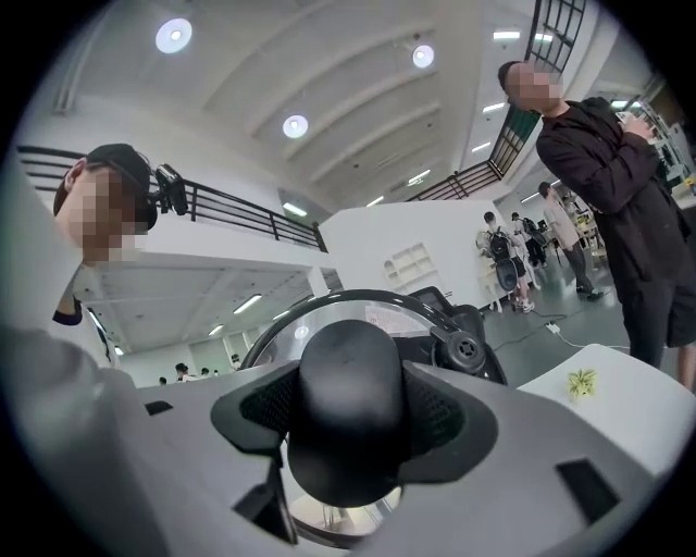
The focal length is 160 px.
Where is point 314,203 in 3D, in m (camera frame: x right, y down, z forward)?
(-1.403, -2.857, 5.784)

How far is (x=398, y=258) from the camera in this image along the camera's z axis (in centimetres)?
372.7

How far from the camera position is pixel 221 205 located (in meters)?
2.247

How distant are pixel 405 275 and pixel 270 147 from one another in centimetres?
579.6

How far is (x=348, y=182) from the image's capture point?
6.870 meters

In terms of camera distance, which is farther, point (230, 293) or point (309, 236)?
point (309, 236)

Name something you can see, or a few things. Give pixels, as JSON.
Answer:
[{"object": "small green scrap", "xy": [583, 381]}]

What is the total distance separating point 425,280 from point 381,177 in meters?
6.136

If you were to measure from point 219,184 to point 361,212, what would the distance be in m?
3.362

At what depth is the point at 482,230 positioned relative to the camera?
3.158 metres

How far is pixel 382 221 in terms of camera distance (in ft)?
13.089

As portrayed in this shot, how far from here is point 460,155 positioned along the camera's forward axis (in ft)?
19.292

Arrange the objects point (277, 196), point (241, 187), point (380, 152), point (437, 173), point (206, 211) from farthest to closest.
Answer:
point (437, 173) > point (380, 152) > point (277, 196) > point (241, 187) > point (206, 211)

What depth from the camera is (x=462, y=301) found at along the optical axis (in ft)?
10.545

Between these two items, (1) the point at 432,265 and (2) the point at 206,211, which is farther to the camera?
(1) the point at 432,265

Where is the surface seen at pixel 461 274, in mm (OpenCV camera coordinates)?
(2412, -116, 3242)

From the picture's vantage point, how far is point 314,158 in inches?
209.19

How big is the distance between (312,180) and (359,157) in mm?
2121
